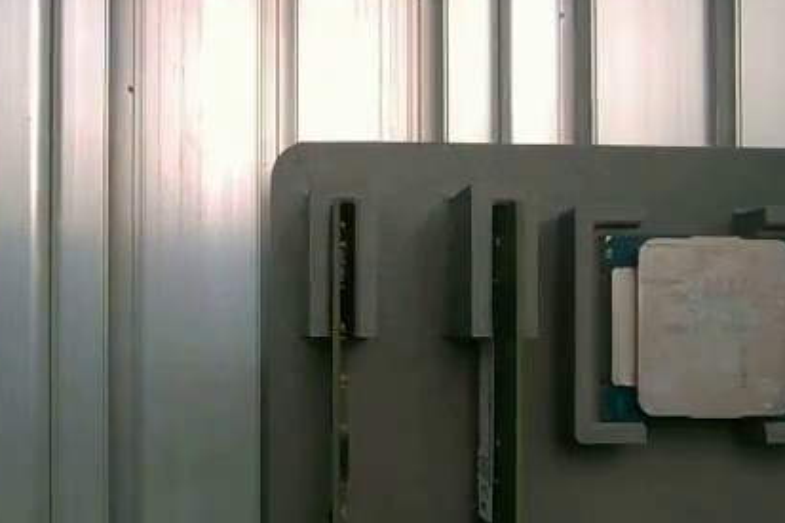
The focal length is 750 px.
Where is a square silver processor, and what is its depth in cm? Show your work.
Location: (721, 331)
Endpoints: (721, 238), (721, 417)
Size in pixels = 417 − 238 = 179 px
Real size ≈ 4.3 cm
Distance = focal length × real size / size in pixels = 750 × 4.3 / 179 = 18.0 cm
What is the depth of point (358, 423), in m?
0.189
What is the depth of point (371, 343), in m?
0.189
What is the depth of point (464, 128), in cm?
19.8
